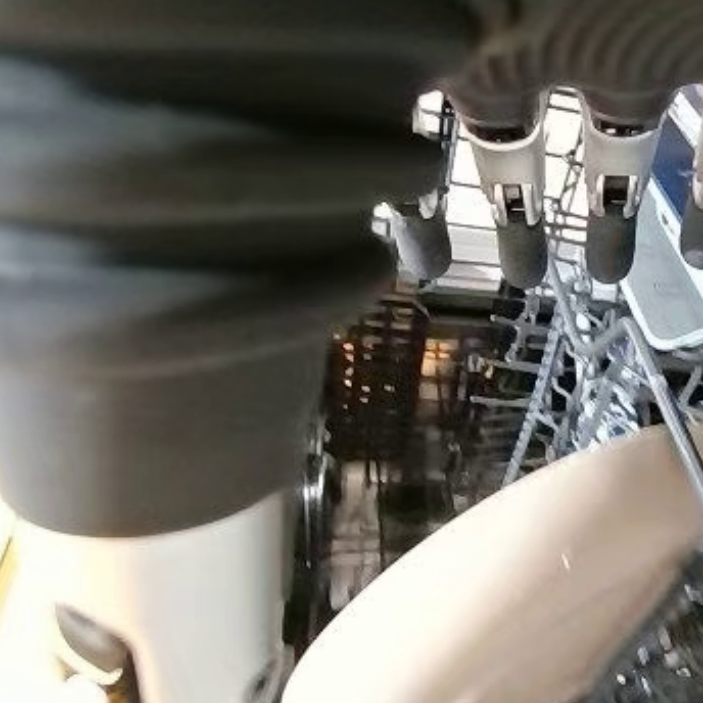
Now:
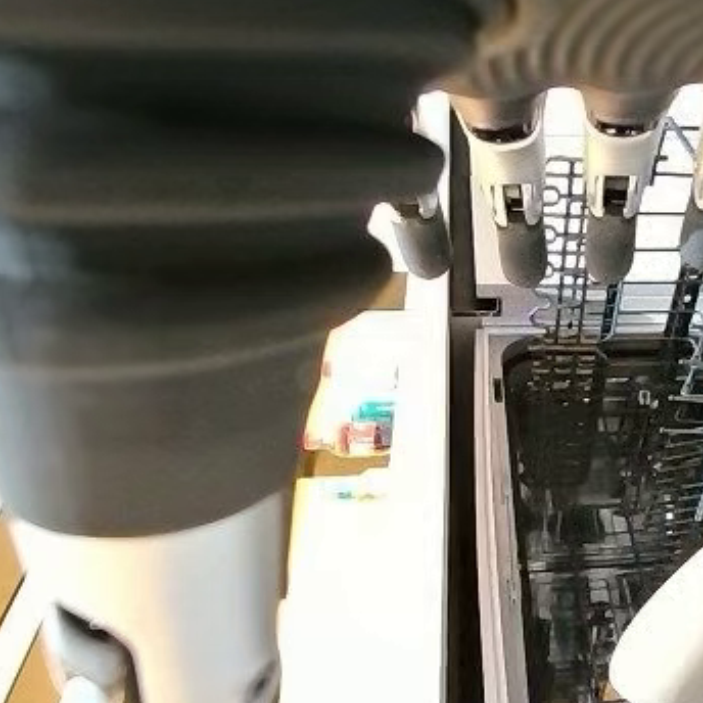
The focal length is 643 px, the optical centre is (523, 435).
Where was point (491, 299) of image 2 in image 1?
hidden
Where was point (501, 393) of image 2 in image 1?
hidden
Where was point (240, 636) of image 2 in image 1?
on the gripper
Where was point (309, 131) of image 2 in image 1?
on the gripper
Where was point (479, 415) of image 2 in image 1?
hidden
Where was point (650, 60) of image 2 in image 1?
on the gripper
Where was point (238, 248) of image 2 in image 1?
on the gripper
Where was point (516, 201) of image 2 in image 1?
on the gripper
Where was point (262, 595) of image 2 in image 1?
on the gripper
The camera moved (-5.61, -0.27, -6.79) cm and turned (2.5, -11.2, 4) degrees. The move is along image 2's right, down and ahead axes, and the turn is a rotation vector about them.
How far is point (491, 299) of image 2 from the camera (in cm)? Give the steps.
Match in image 1: hidden, so can't triangulate
Depth ≈ 60.6 cm
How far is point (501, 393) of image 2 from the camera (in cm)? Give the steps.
Match in image 1: hidden, so can't triangulate
Depth ≈ 53.4 cm
